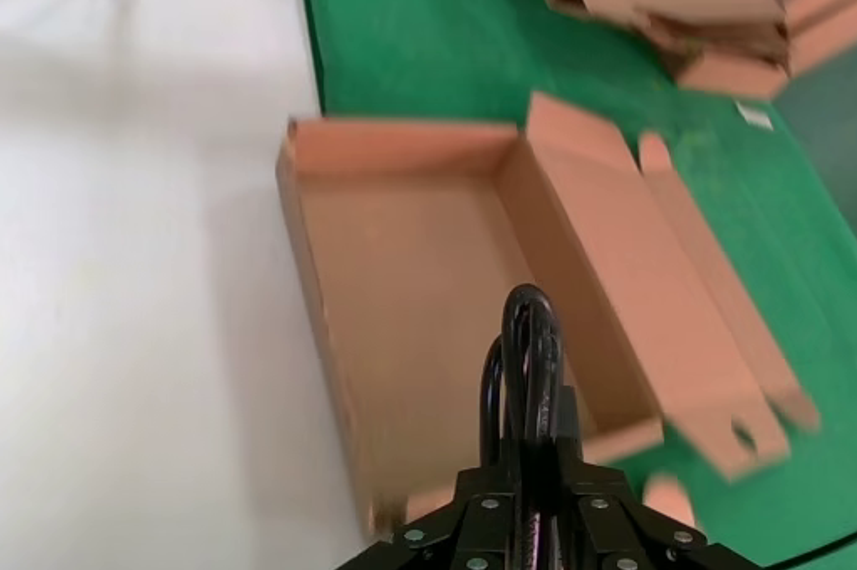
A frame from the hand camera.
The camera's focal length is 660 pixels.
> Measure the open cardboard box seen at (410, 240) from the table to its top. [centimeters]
5.6
